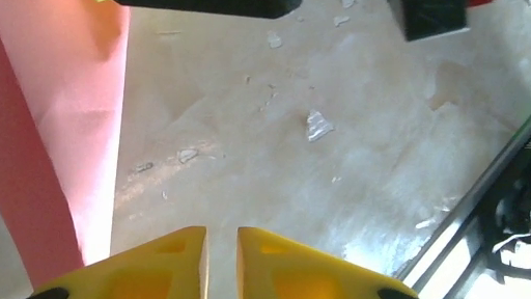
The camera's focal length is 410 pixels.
<question>The paper at pixel (49, 115) — how far ahead of the fingertips along the approach axis, in inches? Round it.</question>
<answer>1</answer>
<question>how much do we shift the wrist sideways to center the fingers on the paper at pixel (49, 115)
[inches] Round it. Count right as positive.</question>
<answer>-2</answer>
